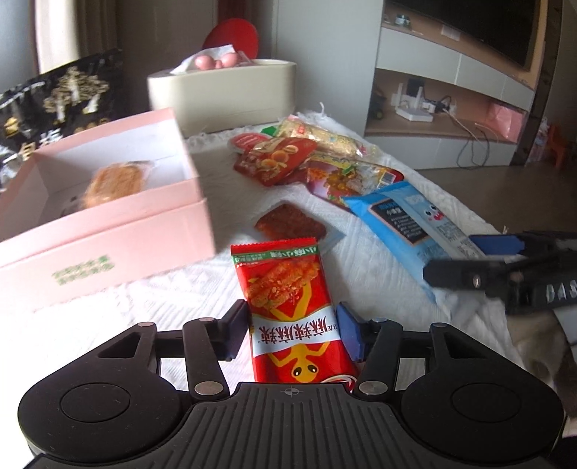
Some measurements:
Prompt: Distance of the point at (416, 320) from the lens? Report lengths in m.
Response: 0.168

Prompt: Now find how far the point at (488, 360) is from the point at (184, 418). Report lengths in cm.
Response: 8.4

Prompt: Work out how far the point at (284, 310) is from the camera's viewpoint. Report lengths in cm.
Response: 14.6

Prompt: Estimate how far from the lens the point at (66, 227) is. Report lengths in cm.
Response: 13.1

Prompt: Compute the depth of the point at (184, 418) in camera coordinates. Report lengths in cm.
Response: 4.9

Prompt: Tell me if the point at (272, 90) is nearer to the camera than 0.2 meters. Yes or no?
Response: No

